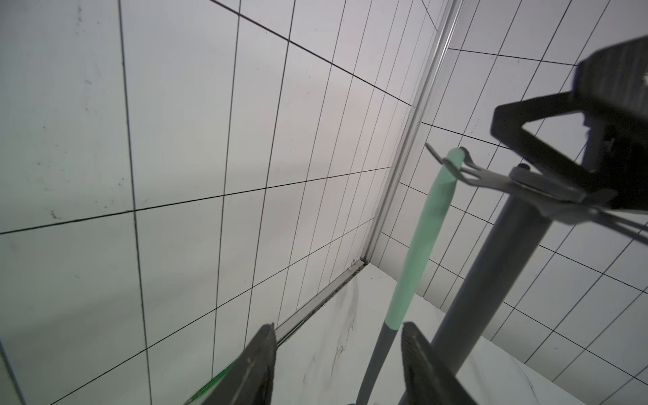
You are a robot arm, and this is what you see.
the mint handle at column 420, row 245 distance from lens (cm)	12.8
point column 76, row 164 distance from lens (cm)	15.7
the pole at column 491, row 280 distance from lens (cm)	11.7
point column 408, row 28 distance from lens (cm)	42.0
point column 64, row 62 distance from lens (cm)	13.6
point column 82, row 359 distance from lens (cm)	21.0
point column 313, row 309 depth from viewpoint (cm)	52.7
